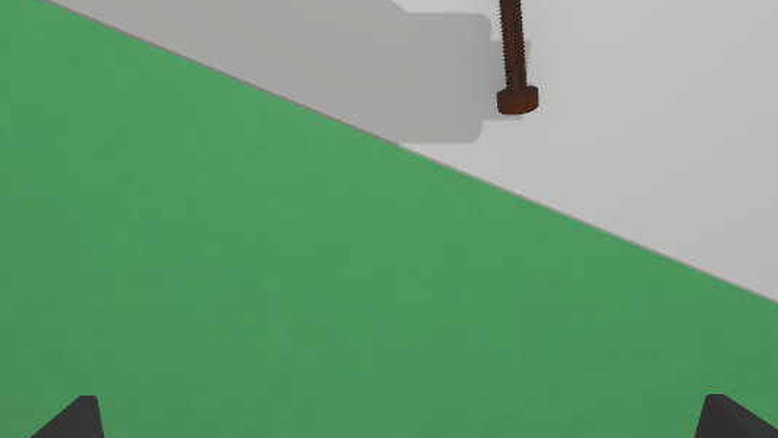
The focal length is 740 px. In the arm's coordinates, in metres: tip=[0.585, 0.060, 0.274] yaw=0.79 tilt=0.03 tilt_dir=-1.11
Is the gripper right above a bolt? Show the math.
Bolt: at (514, 47)
Spot straight below the gripper: (365, 67)
Gap right in the picture ≈ 0.065 m
Gap up in the picture ≈ 0.012 m
Picture right, in the arm's axes = (cos(yaw), sin(yaw)) = (cos(0.79), sin(0.79)) = (0.704, 0.710)
Picture up, in the arm's axes = (-sin(yaw), cos(yaw)) = (-0.710, 0.704)
Move = gap right × picture right + gap up × picture up = 0.065 × (0.704, 0.710) + 0.012 × (-0.710, 0.704) = (0.037, 0.055) m
Goal = tip + move = (0.585, 0.060) + (0.037, 0.055) = (0.622, 0.115) m
Length of the move = √(0.037² + 0.055²) = 0.066 m
Lined up (within 0.02 m)? 0.066 ≥ 0.02, so no
